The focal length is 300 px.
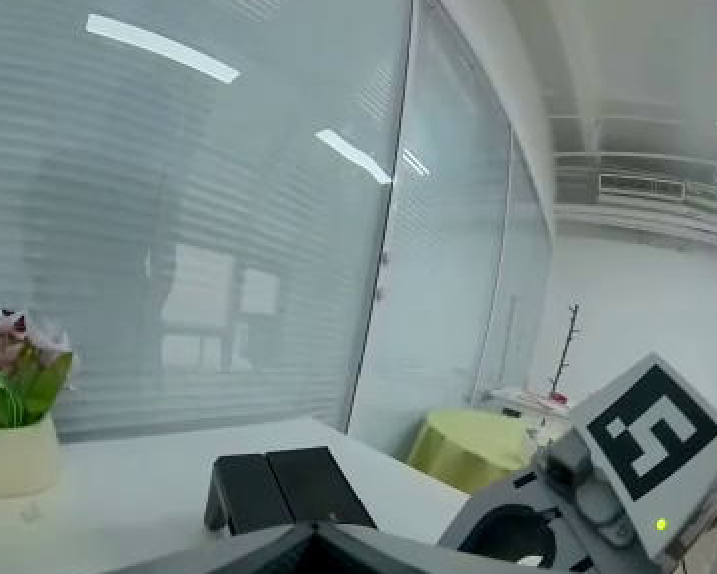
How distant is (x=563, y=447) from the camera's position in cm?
14.1

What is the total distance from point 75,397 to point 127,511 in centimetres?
21.3

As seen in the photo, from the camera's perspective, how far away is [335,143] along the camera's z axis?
0.680 m

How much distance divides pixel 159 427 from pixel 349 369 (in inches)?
18.74

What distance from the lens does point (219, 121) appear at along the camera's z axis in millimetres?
479

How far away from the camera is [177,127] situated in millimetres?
427

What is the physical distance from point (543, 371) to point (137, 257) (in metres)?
3.287

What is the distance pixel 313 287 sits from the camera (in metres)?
0.649

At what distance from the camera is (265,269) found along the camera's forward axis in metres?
0.560

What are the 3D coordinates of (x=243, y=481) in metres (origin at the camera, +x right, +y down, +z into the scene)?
(-0.088, 0.147, 0.187)

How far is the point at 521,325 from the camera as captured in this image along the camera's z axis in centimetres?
213.3

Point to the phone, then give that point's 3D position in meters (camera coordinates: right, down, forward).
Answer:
(289, 485), at (-0.054, 0.160, 0.205)

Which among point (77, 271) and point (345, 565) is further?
point (77, 271)

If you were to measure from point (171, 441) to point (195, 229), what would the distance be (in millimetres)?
346

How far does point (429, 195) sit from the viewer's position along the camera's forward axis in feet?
3.209

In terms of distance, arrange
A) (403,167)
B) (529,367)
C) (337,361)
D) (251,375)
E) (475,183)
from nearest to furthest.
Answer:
1. (251,375)
2. (337,361)
3. (403,167)
4. (475,183)
5. (529,367)

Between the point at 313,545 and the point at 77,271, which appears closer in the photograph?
the point at 313,545

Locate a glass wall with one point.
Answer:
(133, 161)

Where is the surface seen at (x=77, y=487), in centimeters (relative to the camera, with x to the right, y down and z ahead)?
(-31.5, 20.3, 19.7)
